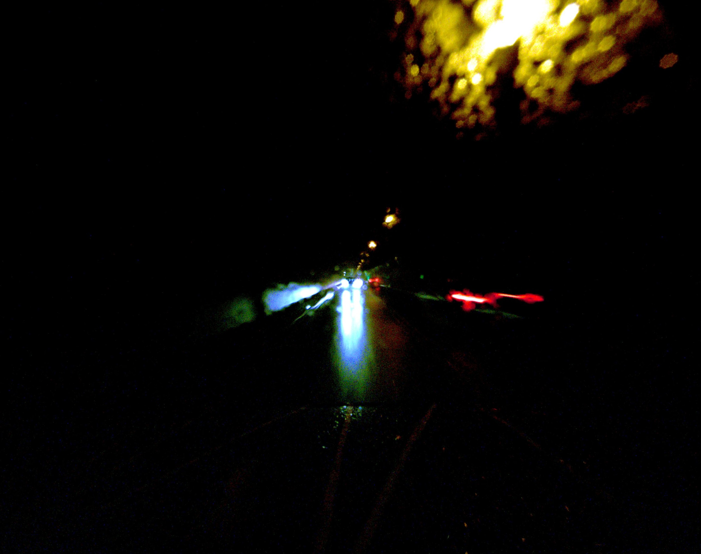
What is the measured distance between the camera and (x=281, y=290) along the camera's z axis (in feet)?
39.6

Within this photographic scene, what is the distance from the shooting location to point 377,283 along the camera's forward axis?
121ft

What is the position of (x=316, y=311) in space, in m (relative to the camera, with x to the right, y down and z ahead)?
(-1.82, 1.62, 12.60)

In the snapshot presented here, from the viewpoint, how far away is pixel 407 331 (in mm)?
7358

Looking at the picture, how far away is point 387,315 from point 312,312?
3.95m

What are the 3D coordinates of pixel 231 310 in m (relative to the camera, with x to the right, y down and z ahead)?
(-3.40, 0.85, 6.93)

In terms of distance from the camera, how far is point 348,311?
40.6ft

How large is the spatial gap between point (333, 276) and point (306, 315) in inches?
1336

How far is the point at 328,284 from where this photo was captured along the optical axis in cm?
3433

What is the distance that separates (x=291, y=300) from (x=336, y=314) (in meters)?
3.35

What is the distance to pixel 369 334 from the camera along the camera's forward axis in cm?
730

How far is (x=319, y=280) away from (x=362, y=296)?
609 cm

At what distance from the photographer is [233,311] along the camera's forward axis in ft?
23.4

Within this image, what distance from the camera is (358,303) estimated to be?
15924 mm

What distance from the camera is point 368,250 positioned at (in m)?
30.4

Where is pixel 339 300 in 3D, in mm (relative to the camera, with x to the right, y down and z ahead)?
(-878, 1509, 17965)
